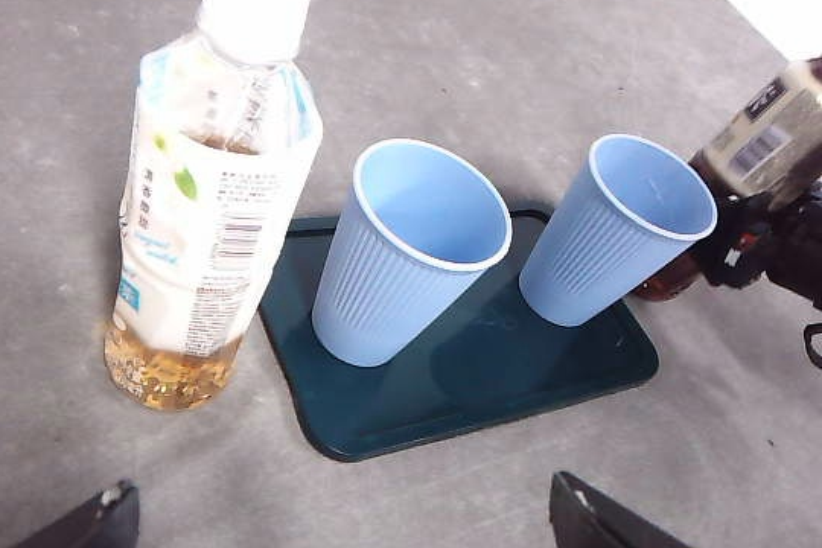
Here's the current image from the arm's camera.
If you cut out the bottle at (229, 124) and the blue cup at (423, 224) and pasted them in a row keeping their left-to-right order, which would be leftmost, the blue cup or the bottle at (229, 124)? Format: JSON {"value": "the bottle"}
Would it be a mistake to describe the blue cup as being to the right of the bottle at (229, 124) in this photo? Format: JSON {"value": "no"}
Would a depth camera at this viewpoint give the bottle at (229, 124) a greater depth reading than the blue cup? Format: JSON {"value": "no"}
